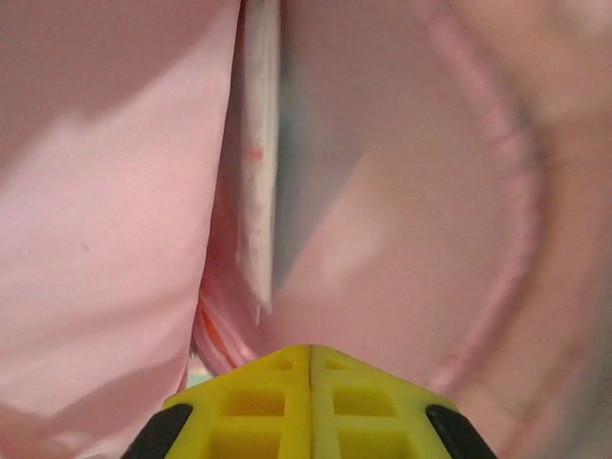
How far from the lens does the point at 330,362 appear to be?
82mm

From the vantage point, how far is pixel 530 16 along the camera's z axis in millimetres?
118

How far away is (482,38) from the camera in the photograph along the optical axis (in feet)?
0.427

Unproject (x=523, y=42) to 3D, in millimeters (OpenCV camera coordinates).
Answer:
(73, -61, 122)

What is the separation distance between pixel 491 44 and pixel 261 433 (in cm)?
13.9

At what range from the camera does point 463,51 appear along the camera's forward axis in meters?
0.136

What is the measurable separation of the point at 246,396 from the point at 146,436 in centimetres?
2.1

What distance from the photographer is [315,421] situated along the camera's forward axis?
6.0cm

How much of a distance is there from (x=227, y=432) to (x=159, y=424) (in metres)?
0.011

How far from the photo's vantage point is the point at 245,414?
7.4 centimetres

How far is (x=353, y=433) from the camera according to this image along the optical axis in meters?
0.059

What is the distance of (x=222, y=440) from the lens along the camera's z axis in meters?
0.060

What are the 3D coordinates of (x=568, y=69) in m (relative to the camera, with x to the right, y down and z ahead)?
(0.083, -0.050, 0.116)

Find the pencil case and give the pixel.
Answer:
(257, 163)
